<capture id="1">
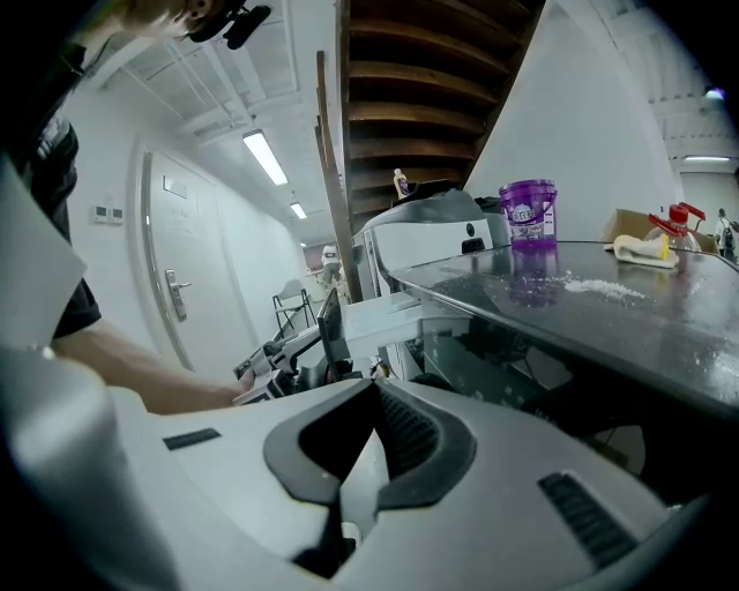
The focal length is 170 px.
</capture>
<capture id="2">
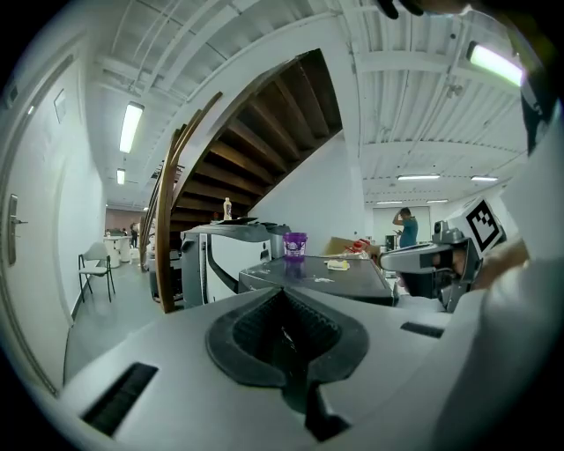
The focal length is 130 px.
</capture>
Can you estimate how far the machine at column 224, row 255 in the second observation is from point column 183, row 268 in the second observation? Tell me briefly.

roughly 1.5 feet

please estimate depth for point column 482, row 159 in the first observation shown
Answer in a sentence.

It's 3.9 feet away.

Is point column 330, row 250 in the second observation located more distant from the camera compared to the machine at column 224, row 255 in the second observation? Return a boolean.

true

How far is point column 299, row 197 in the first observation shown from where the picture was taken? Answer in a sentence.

It's 11.3 feet away.

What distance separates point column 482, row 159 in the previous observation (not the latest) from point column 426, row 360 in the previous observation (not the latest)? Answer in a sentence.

I'd say 6.2 feet.

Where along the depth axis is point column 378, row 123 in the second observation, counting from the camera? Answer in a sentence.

It's roughly 4.7 feet from the lens.

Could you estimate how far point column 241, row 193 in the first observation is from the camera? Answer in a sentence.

It's 6.4 feet away.

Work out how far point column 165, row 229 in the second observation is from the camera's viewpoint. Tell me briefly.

Maybe 4.1 feet.

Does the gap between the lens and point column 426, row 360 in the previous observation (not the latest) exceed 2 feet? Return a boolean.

false

